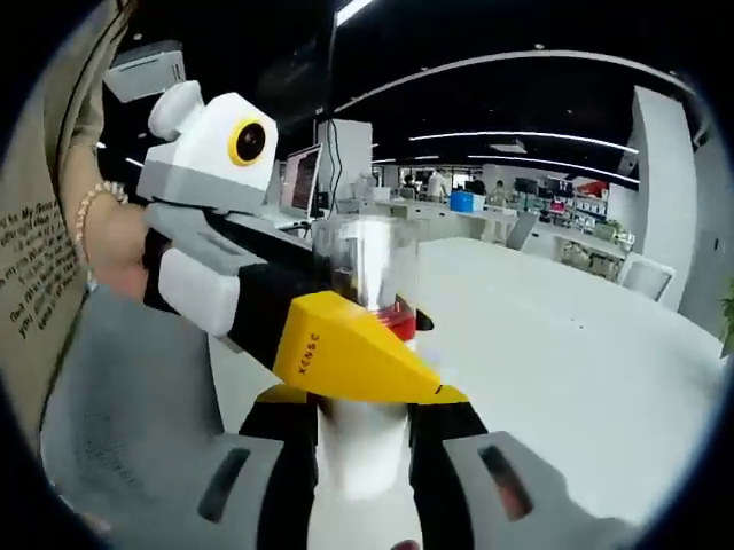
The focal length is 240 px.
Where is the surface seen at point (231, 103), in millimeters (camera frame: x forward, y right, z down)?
(84, -67, -86)

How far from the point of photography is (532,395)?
22.1cm

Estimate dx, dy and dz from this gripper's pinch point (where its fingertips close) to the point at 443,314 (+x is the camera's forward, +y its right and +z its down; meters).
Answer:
(0.307, 0.137, 0.020)

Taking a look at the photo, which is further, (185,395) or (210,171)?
(185,395)

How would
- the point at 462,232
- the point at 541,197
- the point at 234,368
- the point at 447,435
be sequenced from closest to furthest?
the point at 447,435, the point at 234,368, the point at 462,232, the point at 541,197

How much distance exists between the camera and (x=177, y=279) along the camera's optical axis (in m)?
0.060

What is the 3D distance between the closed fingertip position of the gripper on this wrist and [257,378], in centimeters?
21.9

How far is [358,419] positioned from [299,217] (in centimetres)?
72.7

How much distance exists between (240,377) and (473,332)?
14.33 inches

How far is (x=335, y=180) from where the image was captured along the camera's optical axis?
4.451m

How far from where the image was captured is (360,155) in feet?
15.032

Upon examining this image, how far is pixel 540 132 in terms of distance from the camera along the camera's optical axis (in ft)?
10.040

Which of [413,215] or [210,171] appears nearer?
[210,171]

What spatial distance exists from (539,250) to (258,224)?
2404 millimetres

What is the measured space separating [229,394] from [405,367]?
0.892 feet

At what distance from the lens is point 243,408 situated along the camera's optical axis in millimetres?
217

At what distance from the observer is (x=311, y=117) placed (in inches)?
20.42

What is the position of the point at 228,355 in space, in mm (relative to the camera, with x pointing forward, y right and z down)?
(304, -202, 121)

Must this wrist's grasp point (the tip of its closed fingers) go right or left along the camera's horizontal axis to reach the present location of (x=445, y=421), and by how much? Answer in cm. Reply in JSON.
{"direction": "right", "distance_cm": 1.8}

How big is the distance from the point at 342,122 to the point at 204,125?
16.968ft

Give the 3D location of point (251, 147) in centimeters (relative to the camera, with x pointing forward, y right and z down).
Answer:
(10.8, -6.2, -7.0)

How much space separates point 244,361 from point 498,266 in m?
0.760

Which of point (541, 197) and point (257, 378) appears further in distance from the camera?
point (541, 197)

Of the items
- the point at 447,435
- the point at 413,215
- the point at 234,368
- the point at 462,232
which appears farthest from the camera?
the point at 413,215

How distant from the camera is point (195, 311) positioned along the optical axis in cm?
6.0

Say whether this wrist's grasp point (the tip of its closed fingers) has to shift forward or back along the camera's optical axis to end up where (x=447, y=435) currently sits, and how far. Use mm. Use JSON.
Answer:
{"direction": "back", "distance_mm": 65}

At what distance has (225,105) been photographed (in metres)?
0.082
